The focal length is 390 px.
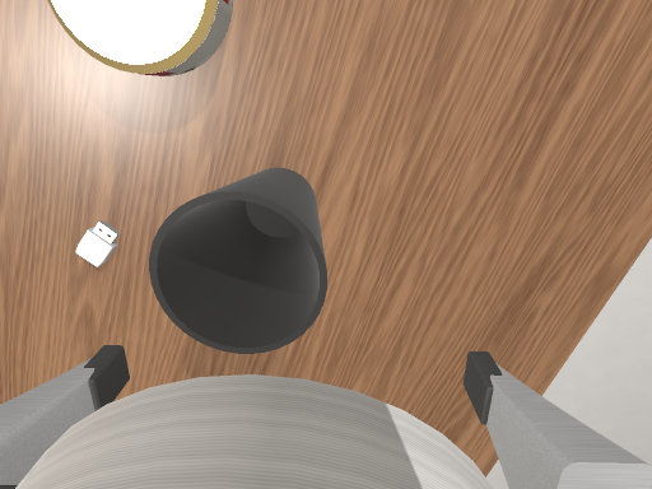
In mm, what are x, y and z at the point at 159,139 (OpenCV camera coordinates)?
(-102, -64, 239)

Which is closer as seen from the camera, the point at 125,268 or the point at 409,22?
the point at 409,22

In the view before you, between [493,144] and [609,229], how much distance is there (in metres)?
0.10

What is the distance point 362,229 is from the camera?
25.6 centimetres

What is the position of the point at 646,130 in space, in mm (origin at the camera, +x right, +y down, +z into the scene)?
(187, -67, 228)

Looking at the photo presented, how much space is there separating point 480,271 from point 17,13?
0.32m

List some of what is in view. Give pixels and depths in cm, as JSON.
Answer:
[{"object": "plug", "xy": [98, 243], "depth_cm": 25.7}, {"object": "cup", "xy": [243, 264], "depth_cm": 21.5}]

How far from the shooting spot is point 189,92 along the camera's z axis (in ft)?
0.75

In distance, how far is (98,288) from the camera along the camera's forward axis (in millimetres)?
278

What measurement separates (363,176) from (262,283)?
93mm

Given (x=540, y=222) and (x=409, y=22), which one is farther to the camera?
(x=540, y=222)

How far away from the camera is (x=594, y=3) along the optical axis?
0.678 feet

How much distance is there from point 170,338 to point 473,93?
0.863 feet

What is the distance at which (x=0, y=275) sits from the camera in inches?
10.90

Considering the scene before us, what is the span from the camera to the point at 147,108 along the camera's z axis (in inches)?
9.18

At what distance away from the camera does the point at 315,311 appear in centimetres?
15.3

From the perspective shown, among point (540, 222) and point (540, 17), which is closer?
point (540, 17)

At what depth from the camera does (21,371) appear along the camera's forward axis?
307 millimetres
